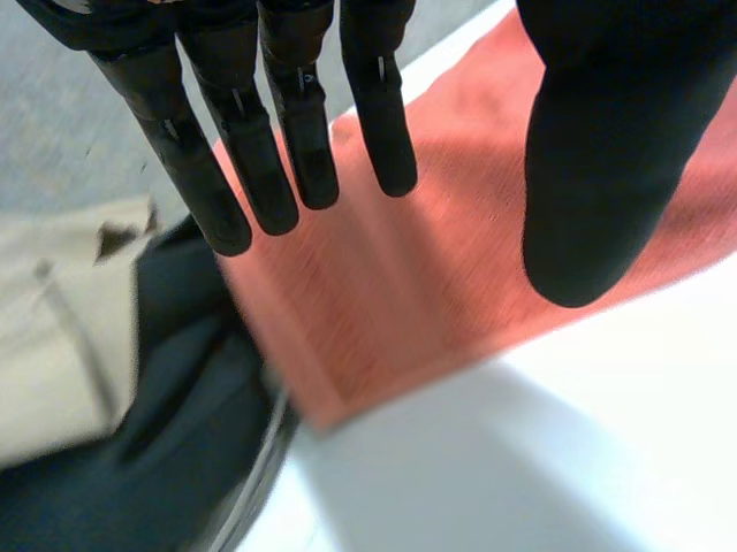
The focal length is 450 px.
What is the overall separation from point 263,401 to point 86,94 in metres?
0.534

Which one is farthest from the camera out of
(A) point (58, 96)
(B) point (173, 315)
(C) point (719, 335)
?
(A) point (58, 96)

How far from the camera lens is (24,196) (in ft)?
1.829

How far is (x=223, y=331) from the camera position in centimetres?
23.1

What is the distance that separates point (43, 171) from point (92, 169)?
0.054 meters

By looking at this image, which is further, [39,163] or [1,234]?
[39,163]

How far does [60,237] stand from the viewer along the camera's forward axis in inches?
9.81

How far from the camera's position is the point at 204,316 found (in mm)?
225

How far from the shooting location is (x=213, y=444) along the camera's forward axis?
208 mm

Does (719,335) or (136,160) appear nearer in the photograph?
(719,335)

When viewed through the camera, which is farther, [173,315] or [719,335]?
[173,315]

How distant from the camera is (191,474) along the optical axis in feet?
0.657

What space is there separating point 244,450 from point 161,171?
0.520 m

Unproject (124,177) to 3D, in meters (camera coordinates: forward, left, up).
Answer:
(0.603, 0.328, 0.138)

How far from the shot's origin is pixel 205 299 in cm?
22.7

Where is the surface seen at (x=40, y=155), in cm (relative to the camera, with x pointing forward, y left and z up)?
(55.4, 40.6, 15.4)

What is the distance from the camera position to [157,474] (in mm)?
193

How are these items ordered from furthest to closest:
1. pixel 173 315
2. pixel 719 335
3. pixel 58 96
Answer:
pixel 58 96
pixel 173 315
pixel 719 335

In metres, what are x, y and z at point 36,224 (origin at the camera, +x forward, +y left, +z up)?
(0.252, 0.188, 0.031)

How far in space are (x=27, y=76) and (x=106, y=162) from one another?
0.394 feet

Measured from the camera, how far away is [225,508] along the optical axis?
0.204 m

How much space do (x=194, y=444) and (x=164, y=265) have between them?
0.084 metres
